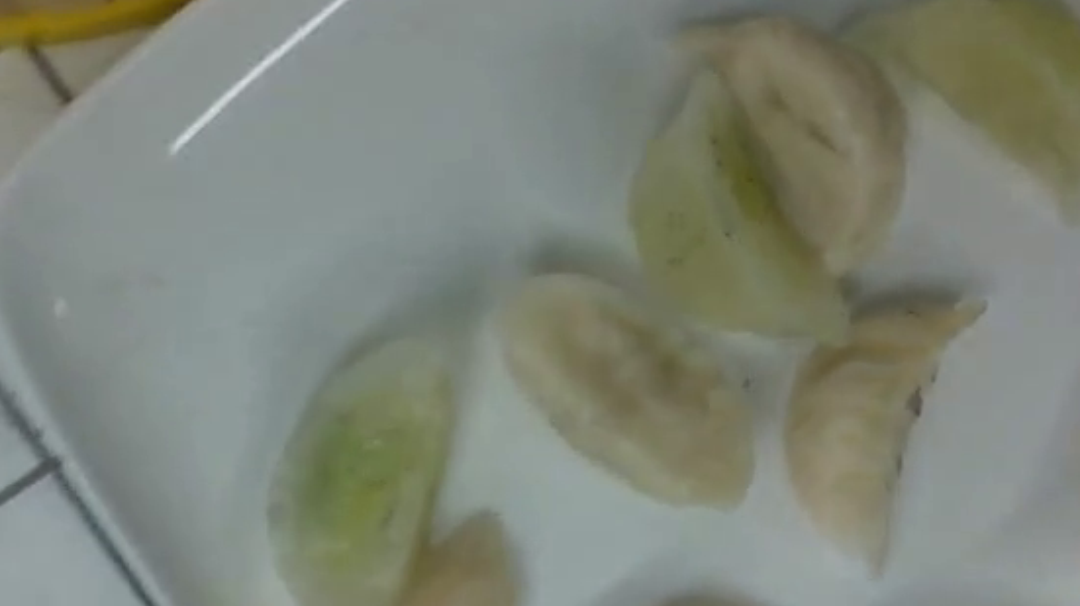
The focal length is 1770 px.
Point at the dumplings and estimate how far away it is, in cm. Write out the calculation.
Location: (626, 391)
Edge pixels: (501, 306), (750, 472)
Apparent size = √((750 − 501)² + (472 − 306)²) = 299 px
Physical size ≈ 5.8 cm
Distance = focal length × physical size / apparent size = 1770 × 5.8 / 299 = 34.3 cm
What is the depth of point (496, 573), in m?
0.36
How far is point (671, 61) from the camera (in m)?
0.36
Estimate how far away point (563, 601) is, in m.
0.36
